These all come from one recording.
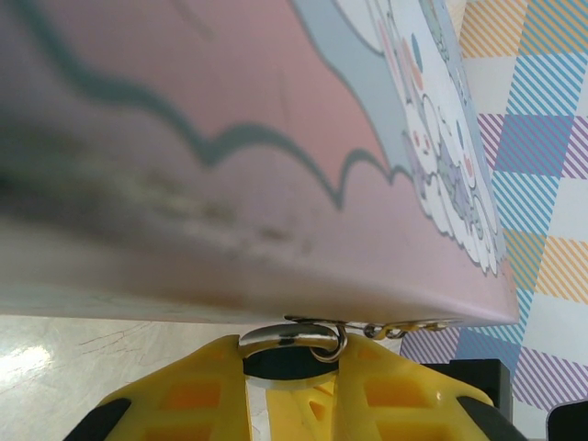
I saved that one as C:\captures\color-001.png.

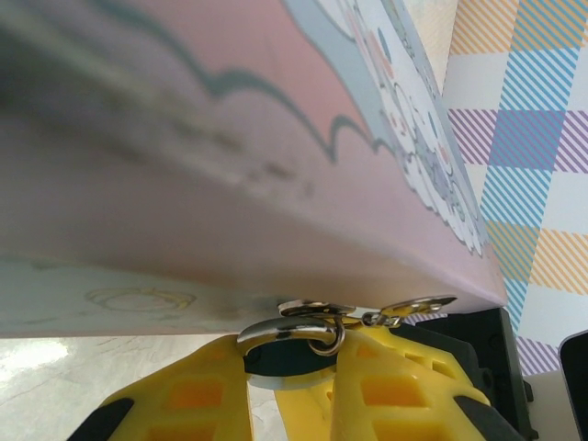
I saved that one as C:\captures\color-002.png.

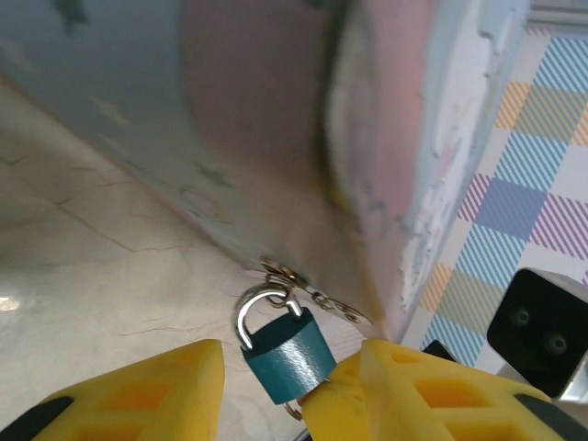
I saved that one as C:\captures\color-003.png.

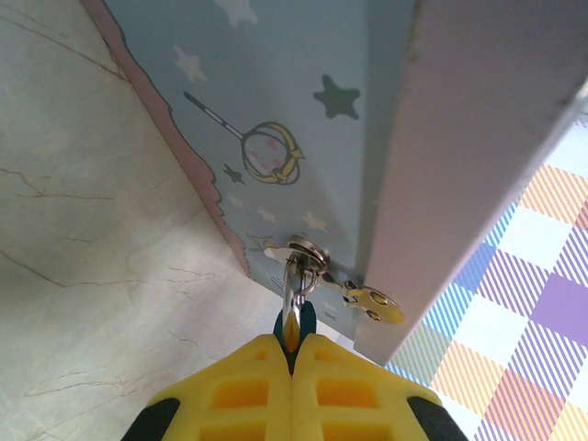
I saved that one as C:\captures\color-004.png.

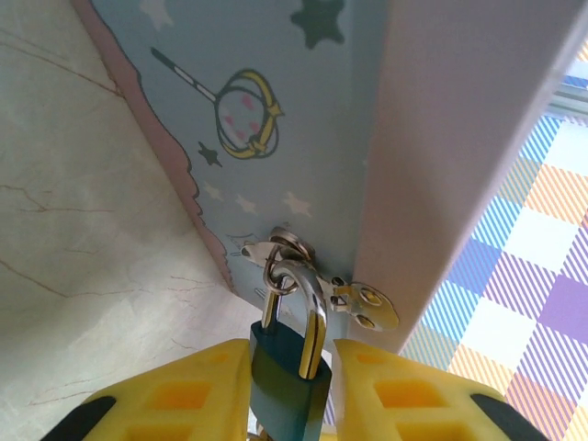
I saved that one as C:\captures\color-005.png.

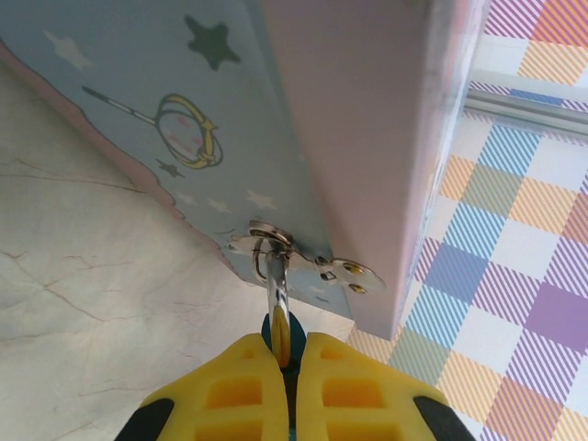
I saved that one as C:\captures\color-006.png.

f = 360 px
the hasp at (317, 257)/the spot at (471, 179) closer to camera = hasp at (317, 257)
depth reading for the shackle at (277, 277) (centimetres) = 9.2
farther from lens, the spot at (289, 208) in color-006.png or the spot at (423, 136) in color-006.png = spot at (289, 208) in color-006.png
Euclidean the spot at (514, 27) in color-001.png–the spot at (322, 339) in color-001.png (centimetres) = 67.0
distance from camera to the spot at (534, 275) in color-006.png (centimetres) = 63.2
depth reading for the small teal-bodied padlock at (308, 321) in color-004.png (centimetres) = 9.3
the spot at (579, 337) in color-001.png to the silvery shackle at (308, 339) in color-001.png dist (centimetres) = 62.4
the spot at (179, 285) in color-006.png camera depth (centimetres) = 16.4
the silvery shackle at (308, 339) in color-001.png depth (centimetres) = 7.7
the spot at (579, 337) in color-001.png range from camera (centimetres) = 51.9
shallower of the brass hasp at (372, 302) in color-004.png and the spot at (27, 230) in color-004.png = spot at (27, 230) in color-004.png
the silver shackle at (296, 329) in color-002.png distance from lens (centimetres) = 7.6
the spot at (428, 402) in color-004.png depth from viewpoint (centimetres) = 6.1
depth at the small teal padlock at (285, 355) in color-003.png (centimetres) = 10.8
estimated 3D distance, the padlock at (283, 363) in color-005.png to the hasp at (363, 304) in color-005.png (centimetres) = 2.6
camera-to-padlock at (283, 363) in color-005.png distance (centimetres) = 9.1
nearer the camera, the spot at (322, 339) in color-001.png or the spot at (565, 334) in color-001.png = spot at (322, 339) in color-001.png
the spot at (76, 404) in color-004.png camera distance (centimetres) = 11.0
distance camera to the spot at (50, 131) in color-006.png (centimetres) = 9.2
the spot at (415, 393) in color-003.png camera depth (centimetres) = 6.4
